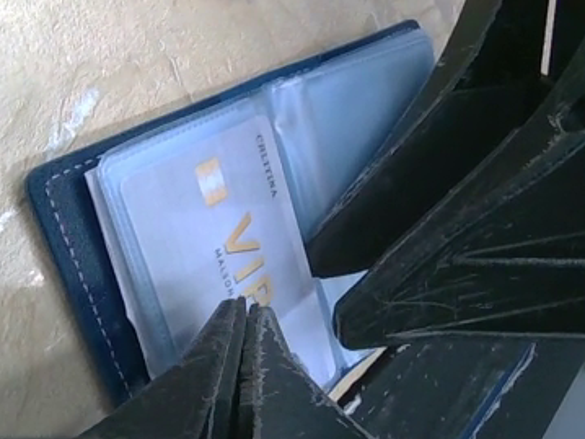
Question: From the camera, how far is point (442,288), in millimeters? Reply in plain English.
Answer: Along the camera's viewing axis, point (442,288) is 163 mm out.

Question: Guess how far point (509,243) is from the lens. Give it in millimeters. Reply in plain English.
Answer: The distance from the camera to point (509,243) is 160 mm.

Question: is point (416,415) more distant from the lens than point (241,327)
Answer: Yes.

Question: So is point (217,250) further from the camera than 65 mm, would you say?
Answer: Yes.

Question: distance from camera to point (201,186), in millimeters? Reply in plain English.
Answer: As far as I can tell, point (201,186) is 155 mm from the camera.

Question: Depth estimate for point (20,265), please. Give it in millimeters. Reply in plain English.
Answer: The depth of point (20,265) is 135 mm.

